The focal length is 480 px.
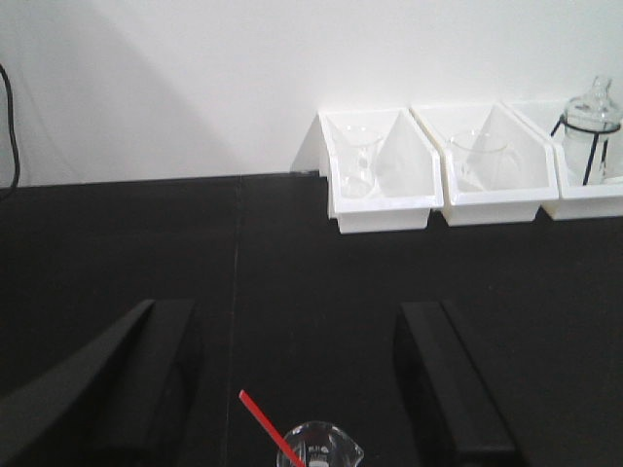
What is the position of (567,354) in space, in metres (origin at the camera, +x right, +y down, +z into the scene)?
(0.283, 0.151, 0.516)

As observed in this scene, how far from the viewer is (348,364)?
0.512m

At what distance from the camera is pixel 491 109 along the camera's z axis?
83.4 cm

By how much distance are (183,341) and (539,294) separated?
1.940 ft

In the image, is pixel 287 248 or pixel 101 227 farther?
pixel 101 227

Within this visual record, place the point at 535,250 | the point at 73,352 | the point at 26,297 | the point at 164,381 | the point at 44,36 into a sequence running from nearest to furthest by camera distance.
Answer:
the point at 164,381 → the point at 73,352 → the point at 26,297 → the point at 535,250 → the point at 44,36

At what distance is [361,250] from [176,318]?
581 millimetres

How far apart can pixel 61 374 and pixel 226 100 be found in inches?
29.56

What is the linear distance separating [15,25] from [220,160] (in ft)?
1.184

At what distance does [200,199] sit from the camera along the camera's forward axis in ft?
2.623

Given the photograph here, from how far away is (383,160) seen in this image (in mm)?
829

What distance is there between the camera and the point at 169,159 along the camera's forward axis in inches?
33.30

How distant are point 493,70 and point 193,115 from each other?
0.505m

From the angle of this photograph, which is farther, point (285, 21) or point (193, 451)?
point (285, 21)

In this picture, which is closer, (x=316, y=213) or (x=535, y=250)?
(x=535, y=250)

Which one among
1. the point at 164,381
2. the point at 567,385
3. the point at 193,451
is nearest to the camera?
the point at 164,381

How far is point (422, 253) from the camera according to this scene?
2.182 ft

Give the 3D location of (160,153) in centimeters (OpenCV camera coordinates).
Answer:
(-24.5, -10.4, 83.8)

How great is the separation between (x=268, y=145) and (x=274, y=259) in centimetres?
26.1

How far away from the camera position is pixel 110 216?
0.764 metres

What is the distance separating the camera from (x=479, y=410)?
0.080 metres

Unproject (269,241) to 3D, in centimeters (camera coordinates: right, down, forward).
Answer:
(-4.6, 4.2, 69.6)

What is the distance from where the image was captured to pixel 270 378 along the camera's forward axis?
0.500m
